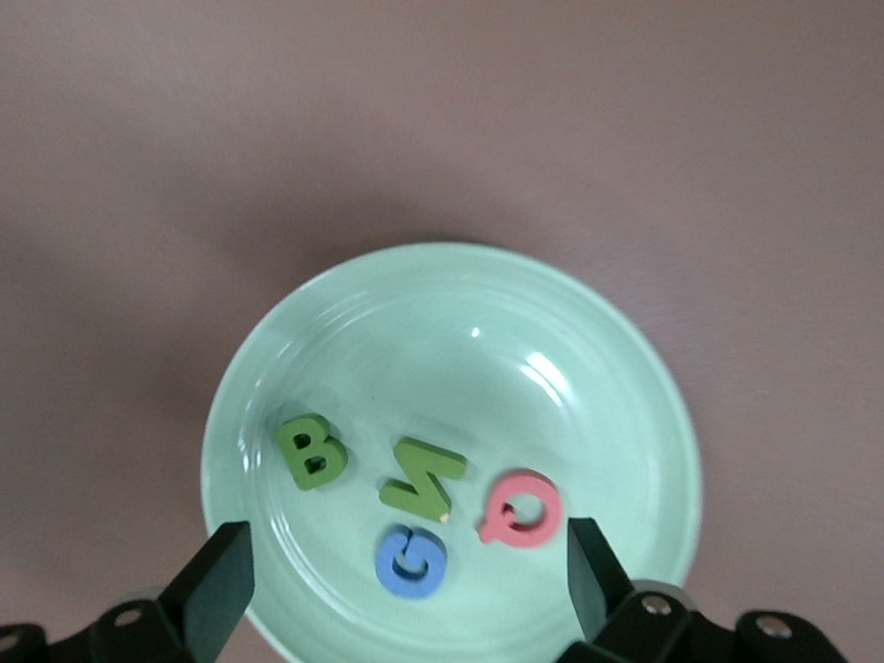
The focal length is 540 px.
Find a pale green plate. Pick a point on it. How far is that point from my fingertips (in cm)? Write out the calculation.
Where the fingertips would meet: at (410, 528), depth: about 16.4 cm
Pale green plate: at (608, 401), depth: about 21.3 cm
Forward = object depth - fingertip depth = 21.3 - 16.4 = 4.9 cm
Right of the fingertips: about 7.6 cm
Down from the fingertips: about -3.3 cm
Total distance = sqrt(forward^2 + right^2 + down^2) = sqrt(4.9^2 + 7.6^2 + (-3.3)^2) = 9.6 cm
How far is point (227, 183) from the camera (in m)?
0.229
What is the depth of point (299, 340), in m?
0.218
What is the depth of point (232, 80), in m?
0.225
